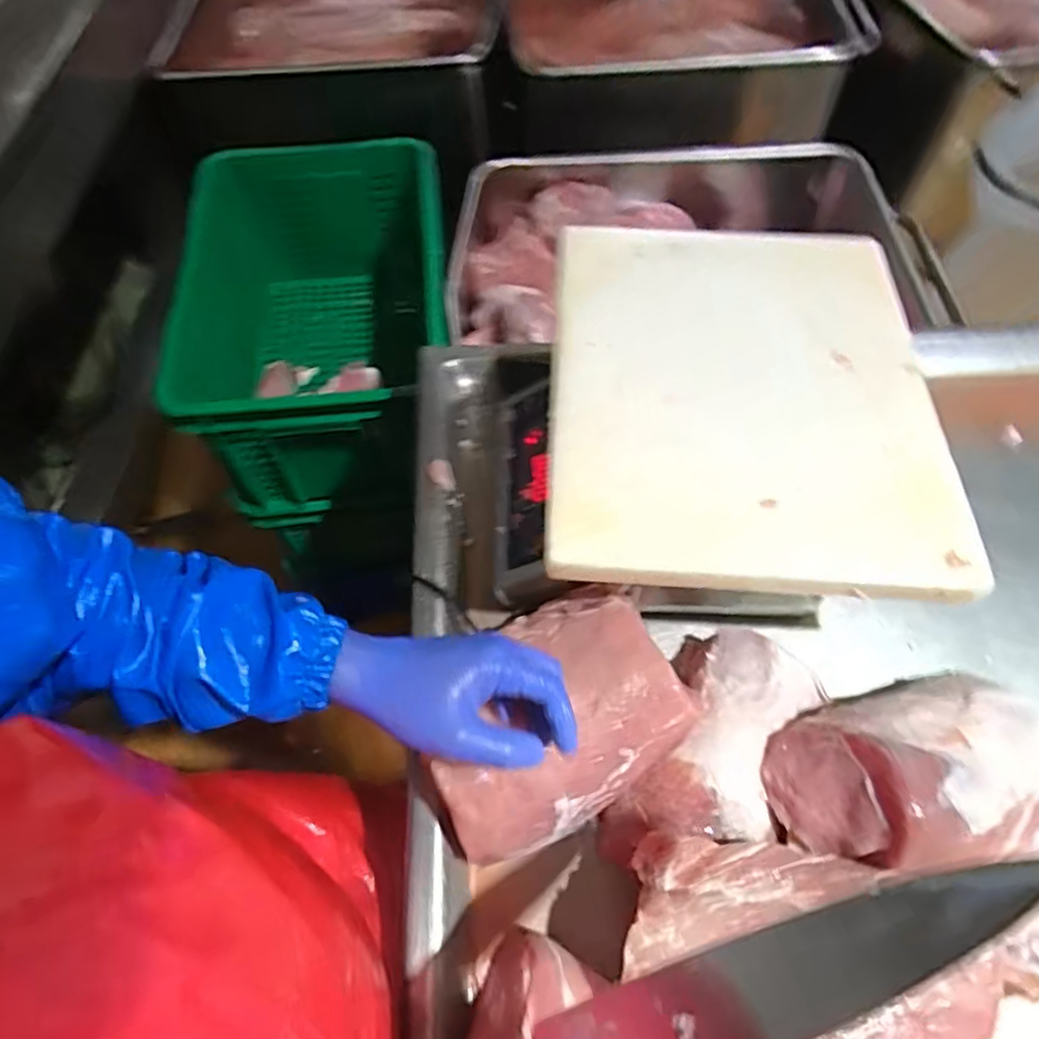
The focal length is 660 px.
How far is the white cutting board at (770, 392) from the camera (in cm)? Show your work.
Edges: (545, 544), (985, 544)
Physical size ≈ 36.6 cm
Size in the image = 985 − 545 = 440 px
Depth = focal length × physical size / size in the image = 660 × 36.6 / 440 = 54.9 cm
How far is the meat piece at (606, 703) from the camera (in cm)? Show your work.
Edges: (435, 794), (659, 649)
Physical size ≈ 19.6 cm
Size in the image = √((659 − 435)² + (794 − 649)²) = 267 px
Depth = focal length × physical size / size in the image = 660 × 19.6 / 267 = 48.4 cm
